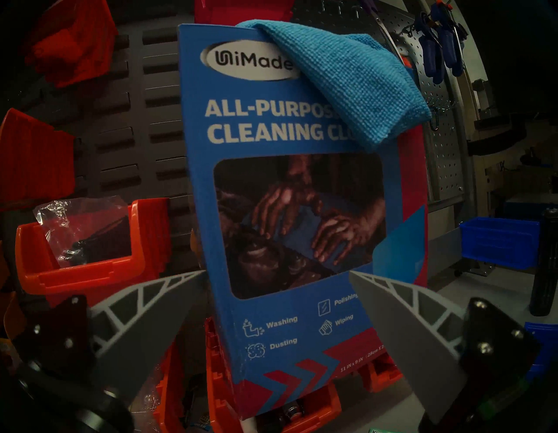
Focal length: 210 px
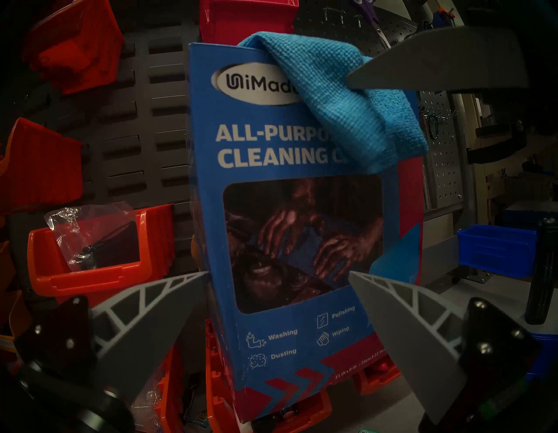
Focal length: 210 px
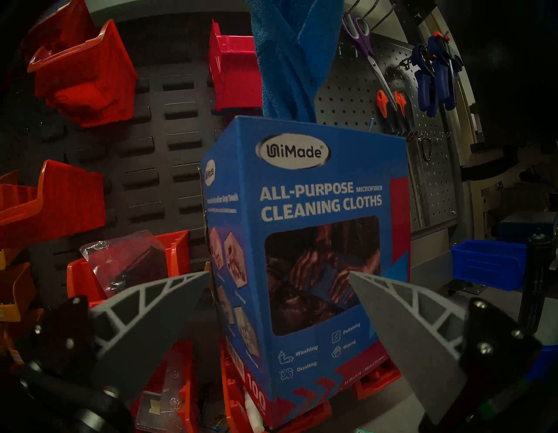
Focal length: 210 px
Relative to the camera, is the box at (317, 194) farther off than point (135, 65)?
Nope
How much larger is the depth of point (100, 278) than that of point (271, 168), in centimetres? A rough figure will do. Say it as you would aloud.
Four centimetres
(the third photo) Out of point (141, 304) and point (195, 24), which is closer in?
Point (141, 304)
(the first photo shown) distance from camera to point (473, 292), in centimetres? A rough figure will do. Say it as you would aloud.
Forty-two centimetres
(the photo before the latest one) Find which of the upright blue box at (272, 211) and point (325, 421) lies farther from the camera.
Point (325, 421)
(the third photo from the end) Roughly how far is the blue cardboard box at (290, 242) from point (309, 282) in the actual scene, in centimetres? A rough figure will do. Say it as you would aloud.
Three centimetres
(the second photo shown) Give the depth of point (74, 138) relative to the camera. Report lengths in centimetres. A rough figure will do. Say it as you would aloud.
Twenty-four centimetres
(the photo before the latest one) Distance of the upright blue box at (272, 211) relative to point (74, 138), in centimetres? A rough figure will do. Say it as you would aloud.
Thirty-two centimetres
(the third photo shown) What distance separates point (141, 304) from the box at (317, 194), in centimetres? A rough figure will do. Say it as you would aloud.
Twelve centimetres
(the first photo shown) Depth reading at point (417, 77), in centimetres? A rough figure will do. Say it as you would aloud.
Thirty-eight centimetres
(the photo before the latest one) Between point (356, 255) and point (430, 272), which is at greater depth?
Point (430, 272)
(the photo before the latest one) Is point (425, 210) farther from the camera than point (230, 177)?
Yep
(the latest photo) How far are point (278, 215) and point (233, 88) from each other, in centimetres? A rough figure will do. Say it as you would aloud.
Twenty-three centimetres
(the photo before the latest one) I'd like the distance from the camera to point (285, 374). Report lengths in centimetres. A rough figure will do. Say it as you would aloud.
Thirteen centimetres
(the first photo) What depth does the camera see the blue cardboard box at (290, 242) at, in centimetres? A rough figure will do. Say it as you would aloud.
Twelve centimetres
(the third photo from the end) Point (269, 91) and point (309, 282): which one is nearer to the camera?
Point (269, 91)
